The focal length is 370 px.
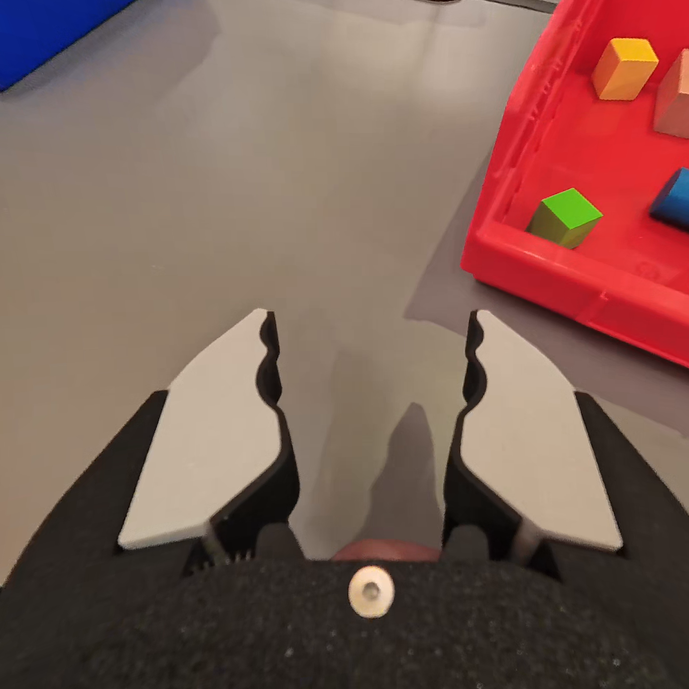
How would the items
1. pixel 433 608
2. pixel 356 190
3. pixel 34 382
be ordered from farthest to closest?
1. pixel 356 190
2. pixel 34 382
3. pixel 433 608

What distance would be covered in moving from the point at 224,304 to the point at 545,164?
0.242 metres

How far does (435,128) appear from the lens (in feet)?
0.913

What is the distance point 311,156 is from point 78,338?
19.0 cm

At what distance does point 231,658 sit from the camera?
0.149 ft

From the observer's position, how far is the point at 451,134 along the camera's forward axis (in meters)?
0.274

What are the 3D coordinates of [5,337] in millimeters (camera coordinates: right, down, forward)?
(-183, -4, 217)

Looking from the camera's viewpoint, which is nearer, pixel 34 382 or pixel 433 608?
pixel 433 608

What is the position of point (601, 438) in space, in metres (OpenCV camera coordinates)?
(0.055, 0.020, 0.073)

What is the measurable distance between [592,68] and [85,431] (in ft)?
1.485

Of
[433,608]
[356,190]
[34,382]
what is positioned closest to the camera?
[433,608]

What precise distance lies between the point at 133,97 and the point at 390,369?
31.3 cm

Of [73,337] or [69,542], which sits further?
[73,337]

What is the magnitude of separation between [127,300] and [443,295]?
0.602 feet

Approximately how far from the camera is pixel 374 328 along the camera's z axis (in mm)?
205

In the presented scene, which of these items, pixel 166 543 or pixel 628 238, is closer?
pixel 166 543

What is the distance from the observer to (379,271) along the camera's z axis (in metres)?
0.222

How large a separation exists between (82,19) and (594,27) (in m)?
0.444

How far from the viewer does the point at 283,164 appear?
0.268 m

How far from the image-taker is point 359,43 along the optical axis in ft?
1.105

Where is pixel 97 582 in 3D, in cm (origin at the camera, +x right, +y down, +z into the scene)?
(-3.6, 3.5, 5.8)

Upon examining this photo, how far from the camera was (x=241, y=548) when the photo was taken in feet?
0.230

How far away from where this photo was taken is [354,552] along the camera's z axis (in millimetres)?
157
